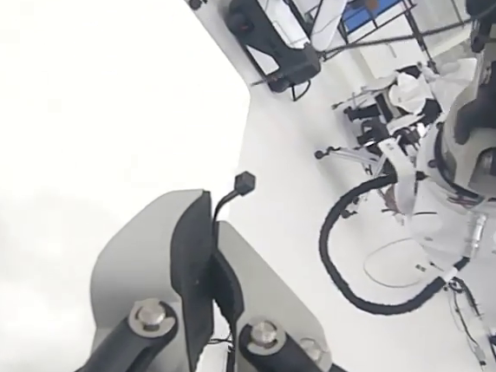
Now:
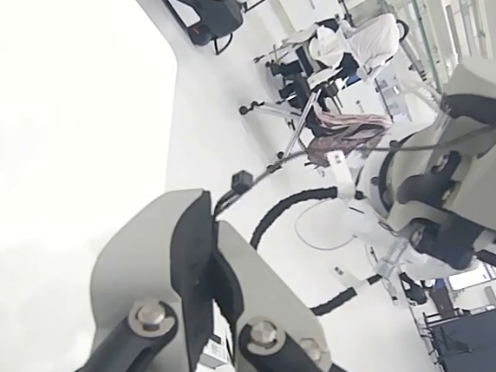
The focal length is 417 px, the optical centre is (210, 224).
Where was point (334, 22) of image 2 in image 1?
[416, 69]
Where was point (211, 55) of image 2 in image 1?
[288, 102]
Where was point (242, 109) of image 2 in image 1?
[318, 154]
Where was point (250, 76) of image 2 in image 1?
[327, 123]
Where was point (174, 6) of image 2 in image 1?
[255, 56]
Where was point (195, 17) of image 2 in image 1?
[274, 66]
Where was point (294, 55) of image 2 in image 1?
[372, 100]
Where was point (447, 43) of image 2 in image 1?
out of view
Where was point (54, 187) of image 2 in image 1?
[124, 194]
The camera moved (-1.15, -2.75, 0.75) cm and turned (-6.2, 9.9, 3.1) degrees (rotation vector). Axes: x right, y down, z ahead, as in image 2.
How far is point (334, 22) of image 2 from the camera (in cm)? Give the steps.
Same point in image 1: (416, 69)
Lens distortion: small
Corrected for the turn = (416, 69) rotated by (6.2, -9.9, -3.1) degrees = (330, 19)
Shift in x = 330 − 334 = -4 px, too small to triangulate
Depth by eye ≈ 347.0 cm
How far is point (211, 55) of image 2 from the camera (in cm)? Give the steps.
Same point in image 1: (288, 102)
Lens distortion: small
Corrected for the turn = (288, 102) rotated by (6.2, -9.9, -3.1) degrees = (209, 51)
Shift in y = 51 − 55 = -4 px, too small to triangulate
Depth by eye ≈ 293.0 cm
